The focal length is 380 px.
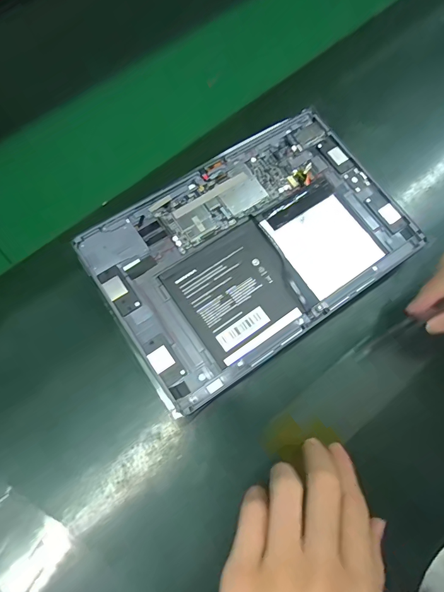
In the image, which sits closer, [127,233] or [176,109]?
[127,233]

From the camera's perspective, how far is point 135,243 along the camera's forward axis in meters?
0.313

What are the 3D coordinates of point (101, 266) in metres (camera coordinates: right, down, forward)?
(-0.096, -0.023, 0.302)

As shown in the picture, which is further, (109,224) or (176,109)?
(176,109)

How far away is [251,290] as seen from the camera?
12.05 inches

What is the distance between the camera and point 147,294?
0.991ft

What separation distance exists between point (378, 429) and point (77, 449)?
30.1 cm

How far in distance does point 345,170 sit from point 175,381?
241 millimetres

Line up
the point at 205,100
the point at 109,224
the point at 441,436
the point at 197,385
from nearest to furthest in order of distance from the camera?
the point at 197,385, the point at 109,224, the point at 441,436, the point at 205,100

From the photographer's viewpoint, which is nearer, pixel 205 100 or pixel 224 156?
pixel 224 156

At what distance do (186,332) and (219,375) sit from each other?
0.138 ft

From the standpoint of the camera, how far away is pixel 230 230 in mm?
324

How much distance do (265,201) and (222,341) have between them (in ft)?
0.432

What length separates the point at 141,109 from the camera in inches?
55.95

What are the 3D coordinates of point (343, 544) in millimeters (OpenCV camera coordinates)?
(62, 126, 192)

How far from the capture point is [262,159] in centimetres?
34.7

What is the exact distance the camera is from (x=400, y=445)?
39.5 centimetres

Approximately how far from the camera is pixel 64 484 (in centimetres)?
27.9

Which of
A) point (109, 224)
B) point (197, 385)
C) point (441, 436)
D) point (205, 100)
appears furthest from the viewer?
point (205, 100)

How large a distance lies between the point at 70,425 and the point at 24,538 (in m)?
0.078

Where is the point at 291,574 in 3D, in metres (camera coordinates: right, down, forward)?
(0.033, 0.132, 0.180)

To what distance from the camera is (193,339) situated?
295 mm

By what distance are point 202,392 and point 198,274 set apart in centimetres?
9.3
